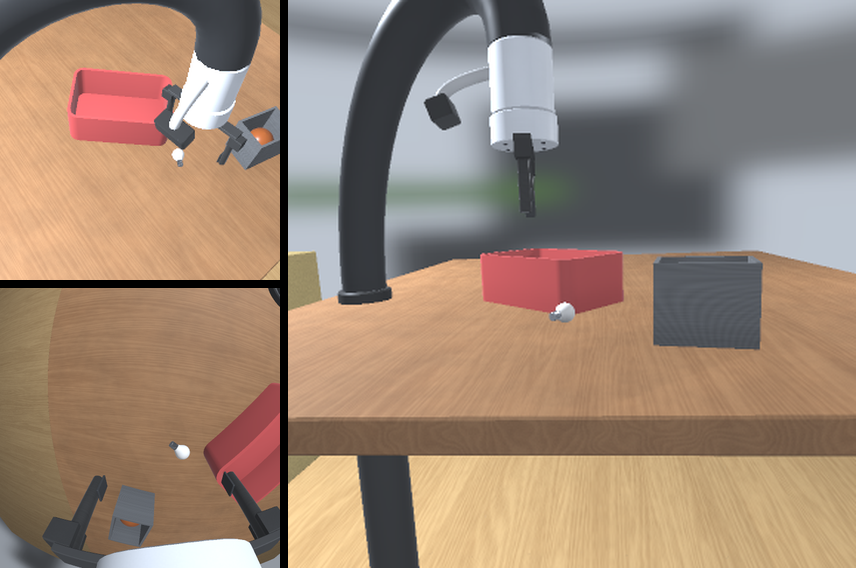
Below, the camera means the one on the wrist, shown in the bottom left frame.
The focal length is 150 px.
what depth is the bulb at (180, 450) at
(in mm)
242
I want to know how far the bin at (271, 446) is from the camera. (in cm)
23.4
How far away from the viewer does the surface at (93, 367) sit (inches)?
9.3
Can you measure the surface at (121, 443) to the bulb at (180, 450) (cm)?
10.9
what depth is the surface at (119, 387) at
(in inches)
9.6
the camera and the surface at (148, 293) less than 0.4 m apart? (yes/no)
yes
